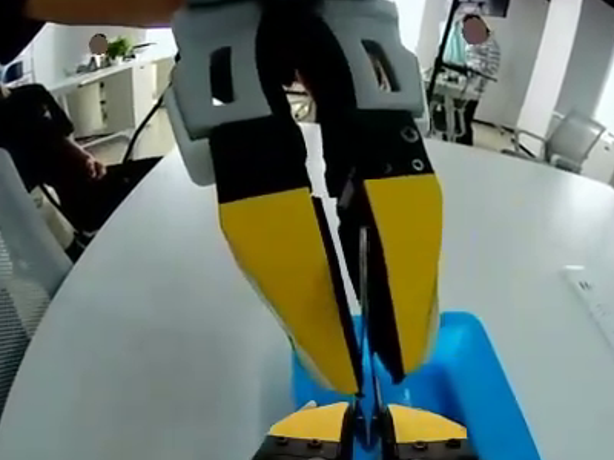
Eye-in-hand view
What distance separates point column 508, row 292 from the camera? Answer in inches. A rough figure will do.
Maybe 11 in.
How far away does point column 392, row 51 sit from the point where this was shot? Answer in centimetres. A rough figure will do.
9 cm from the camera.
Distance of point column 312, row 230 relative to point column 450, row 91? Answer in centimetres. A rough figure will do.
Somewhere around 223 cm.
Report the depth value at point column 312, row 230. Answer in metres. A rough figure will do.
Point column 312, row 230 sits about 0.07 m away.
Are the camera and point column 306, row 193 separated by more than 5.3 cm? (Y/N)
Y
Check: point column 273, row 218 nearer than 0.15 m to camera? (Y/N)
Y
